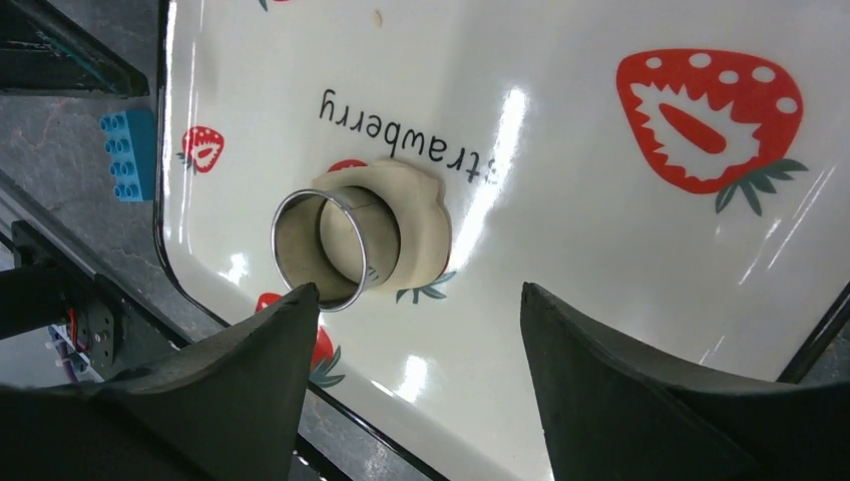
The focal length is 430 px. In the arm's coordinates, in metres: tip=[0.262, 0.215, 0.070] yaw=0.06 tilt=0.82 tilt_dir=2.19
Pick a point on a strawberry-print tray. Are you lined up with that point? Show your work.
Strawberry-print tray: pixel (623, 127)
Going straight down, the gripper lands at: (486, 253)
Offset right in the image ≈ 0.054 m
Offset up in the image ≈ 0.056 m
Image right, in the arm's axes = (cos(yaw), sin(yaw)) = (cos(0.06), sin(0.06)) = (0.998, 0.060)
Image up, in the arm's axes = (-sin(yaw), cos(yaw)) = (-0.060, 0.998)
Move = offset right × image right + offset up × image up = 0.054 × (0.998, 0.060) + 0.056 × (-0.060, 0.998) = (0.051, 0.059) m
Target = tip + move = (0.262, 0.215) + (0.051, 0.059) = (0.313, 0.274) m
Length of the move = √(0.051² + 0.059²) = 0.078 m
Lined up (within 0.02 m)? 0.078 ≥ 0.02, so no
